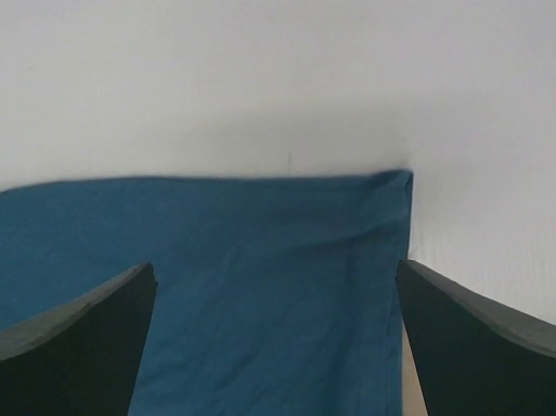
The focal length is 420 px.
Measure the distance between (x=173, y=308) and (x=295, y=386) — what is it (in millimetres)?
119

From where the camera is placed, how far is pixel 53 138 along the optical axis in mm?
385

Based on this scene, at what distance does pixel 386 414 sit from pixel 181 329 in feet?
0.576

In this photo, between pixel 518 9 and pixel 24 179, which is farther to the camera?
pixel 24 179

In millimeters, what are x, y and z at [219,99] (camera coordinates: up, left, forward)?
(91, 49, 354)

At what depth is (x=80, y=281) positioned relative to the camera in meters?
0.365

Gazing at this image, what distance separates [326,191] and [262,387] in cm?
16.7

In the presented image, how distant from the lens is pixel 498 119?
32.0 cm

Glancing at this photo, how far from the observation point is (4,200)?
1.257ft

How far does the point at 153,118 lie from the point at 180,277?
139 mm

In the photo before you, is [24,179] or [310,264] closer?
[310,264]

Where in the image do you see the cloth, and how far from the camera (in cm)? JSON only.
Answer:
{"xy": [395, 182], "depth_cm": 32.0}

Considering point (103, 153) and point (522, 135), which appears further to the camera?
point (103, 153)

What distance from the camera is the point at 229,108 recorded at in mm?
352

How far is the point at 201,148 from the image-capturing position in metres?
0.353

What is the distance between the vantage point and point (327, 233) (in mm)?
331

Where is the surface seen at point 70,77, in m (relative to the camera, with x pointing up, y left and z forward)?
(0.120, 0.191, 0.386)

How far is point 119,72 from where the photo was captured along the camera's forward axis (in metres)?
0.376
